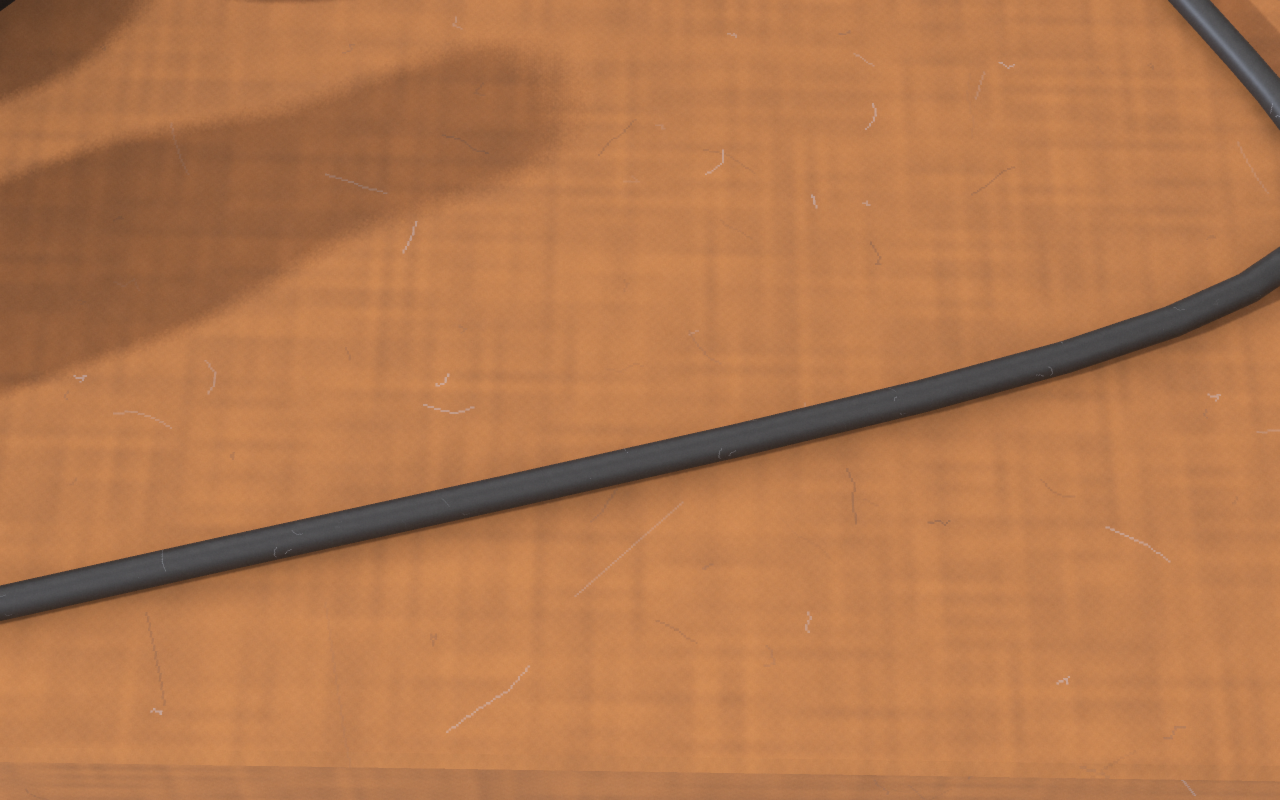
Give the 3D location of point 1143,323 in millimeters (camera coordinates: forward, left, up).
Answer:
(453, -94, 14)

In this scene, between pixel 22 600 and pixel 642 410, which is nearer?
pixel 22 600

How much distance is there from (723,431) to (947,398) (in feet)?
0.138

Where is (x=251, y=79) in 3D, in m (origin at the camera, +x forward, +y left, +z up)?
(0.485, 0.078, 0.064)

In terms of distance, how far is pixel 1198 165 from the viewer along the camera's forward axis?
0.479 m

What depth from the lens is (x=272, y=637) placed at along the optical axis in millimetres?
426

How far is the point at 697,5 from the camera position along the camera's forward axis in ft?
1.628

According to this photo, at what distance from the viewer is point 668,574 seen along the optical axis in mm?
433

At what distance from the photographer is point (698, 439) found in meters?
0.440

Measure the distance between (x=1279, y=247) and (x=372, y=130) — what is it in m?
0.177

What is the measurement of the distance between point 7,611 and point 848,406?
0.154 meters

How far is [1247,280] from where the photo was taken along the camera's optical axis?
0.458m

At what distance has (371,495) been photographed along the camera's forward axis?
44.0 centimetres

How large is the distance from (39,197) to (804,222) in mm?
148

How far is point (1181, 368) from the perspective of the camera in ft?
1.496

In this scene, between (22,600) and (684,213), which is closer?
(22,600)

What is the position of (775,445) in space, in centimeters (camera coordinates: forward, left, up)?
(44.2, -2.5, -0.8)

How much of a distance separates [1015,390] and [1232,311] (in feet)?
0.147

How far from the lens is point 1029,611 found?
0.431m

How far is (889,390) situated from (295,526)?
0.363 feet
